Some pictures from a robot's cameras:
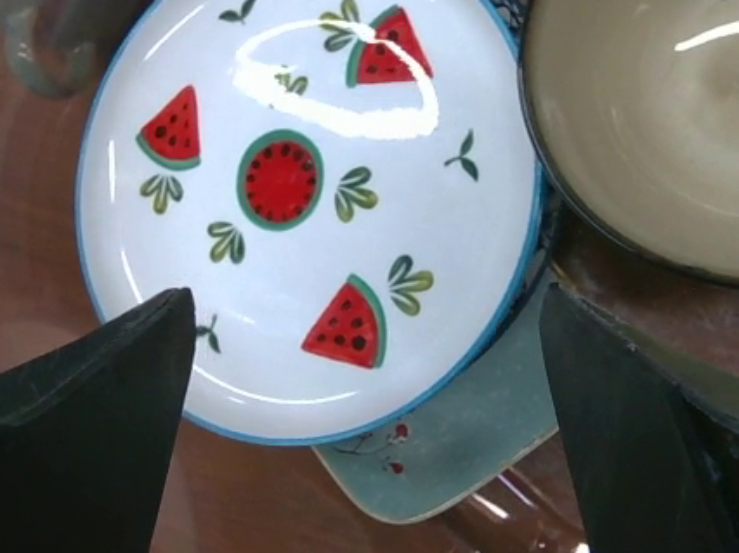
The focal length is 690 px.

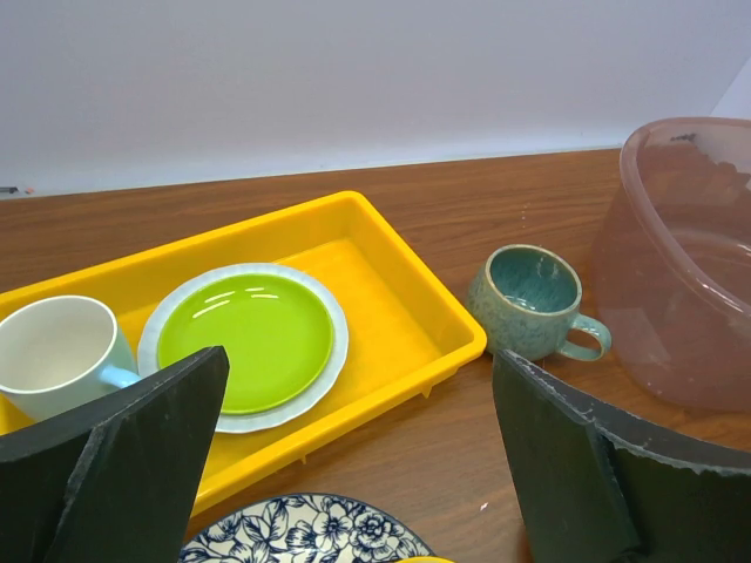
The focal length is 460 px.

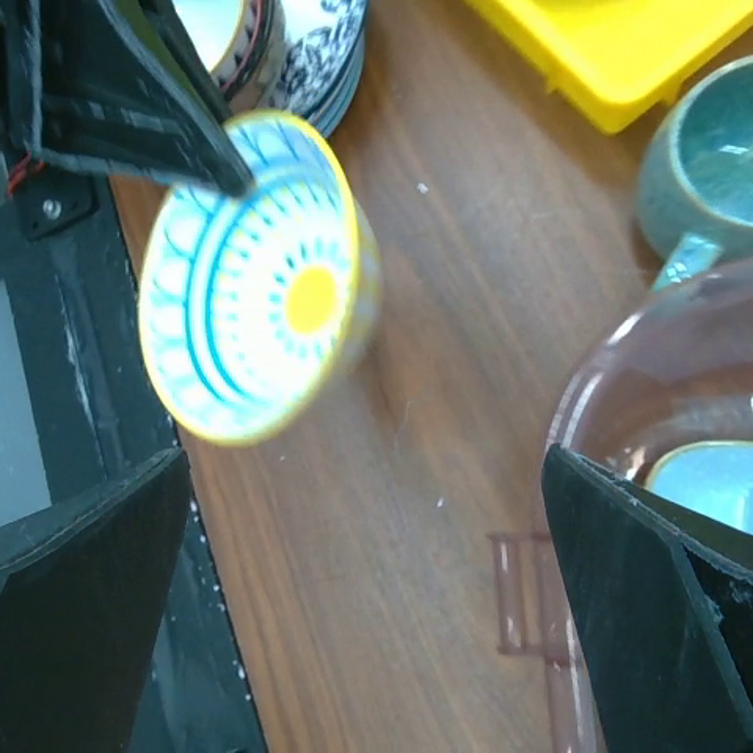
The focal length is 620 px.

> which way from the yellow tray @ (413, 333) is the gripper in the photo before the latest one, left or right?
left
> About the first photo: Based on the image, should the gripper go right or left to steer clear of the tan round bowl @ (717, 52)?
left
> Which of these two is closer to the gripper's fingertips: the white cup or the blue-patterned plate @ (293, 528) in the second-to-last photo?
blue-patterned plate
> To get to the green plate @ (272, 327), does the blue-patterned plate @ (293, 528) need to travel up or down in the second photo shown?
up
